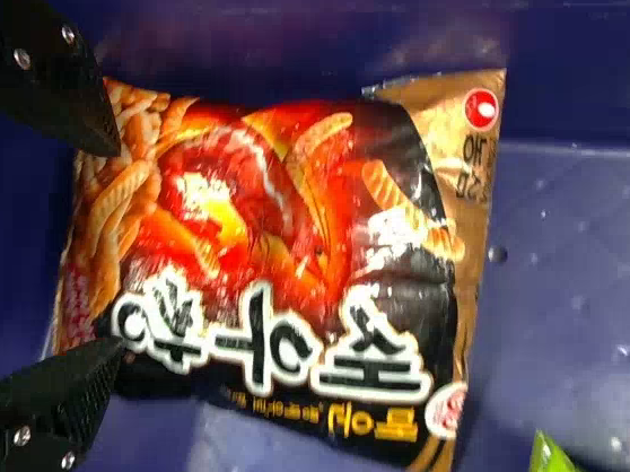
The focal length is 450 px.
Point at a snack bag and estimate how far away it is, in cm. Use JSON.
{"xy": [283, 270], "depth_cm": 18.8}
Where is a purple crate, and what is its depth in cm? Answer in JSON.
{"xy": [588, 247], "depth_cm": 20.3}
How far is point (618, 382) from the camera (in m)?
0.19
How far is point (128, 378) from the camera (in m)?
0.20
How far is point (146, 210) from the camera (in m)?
0.20
